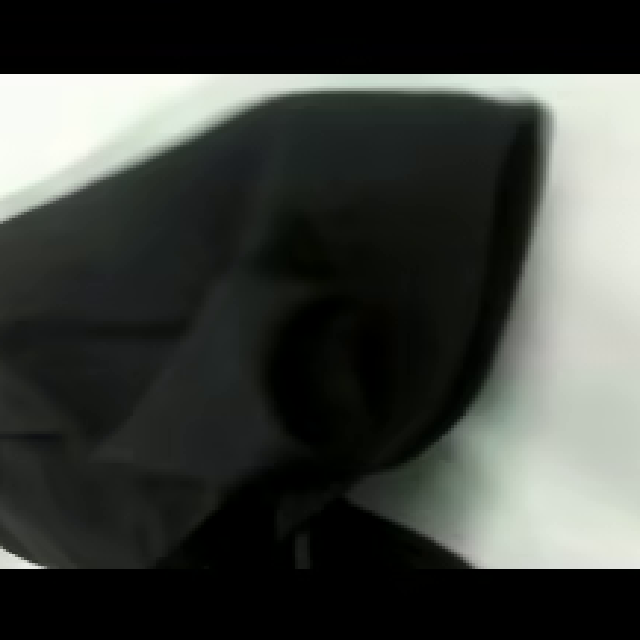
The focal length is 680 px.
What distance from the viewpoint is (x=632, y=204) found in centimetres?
12.5

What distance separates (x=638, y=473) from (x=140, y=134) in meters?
0.17

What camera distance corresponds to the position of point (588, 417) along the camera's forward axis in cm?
14.5

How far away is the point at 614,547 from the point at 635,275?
0.06m

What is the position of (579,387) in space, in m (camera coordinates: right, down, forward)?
(0.054, 0.014, 0.144)

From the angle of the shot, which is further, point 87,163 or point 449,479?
point 87,163

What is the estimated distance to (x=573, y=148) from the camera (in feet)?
0.42

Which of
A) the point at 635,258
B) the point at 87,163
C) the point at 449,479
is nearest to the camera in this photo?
the point at 635,258

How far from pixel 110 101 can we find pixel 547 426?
162 millimetres

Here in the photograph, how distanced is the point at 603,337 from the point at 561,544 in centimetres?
5.4

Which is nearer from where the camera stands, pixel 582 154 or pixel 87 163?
pixel 582 154

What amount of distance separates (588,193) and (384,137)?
0.04 m

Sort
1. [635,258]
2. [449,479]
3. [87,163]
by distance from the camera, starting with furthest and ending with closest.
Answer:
[87,163] > [449,479] > [635,258]

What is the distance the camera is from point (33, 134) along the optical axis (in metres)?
0.25

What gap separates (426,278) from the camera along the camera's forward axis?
15.3 cm

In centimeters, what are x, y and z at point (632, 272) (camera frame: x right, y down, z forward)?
(5.7, -0.8, 12.9)

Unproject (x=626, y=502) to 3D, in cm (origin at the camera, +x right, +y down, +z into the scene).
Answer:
(6.5, 3.9, 14.7)

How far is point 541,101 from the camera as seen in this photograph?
131 millimetres

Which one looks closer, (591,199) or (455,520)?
(591,199)

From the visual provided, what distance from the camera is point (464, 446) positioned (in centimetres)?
16.2

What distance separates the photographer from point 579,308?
13.8 centimetres

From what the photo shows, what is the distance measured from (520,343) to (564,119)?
0.04 metres

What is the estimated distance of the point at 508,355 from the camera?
0.15 meters
